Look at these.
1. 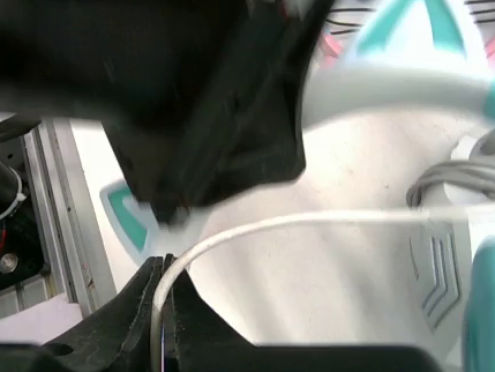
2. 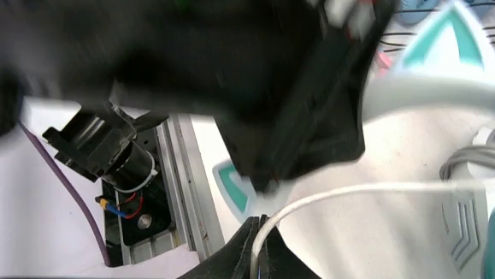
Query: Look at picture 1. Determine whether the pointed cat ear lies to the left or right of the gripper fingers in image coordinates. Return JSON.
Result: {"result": "right"}
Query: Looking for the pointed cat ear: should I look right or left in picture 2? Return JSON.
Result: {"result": "right"}
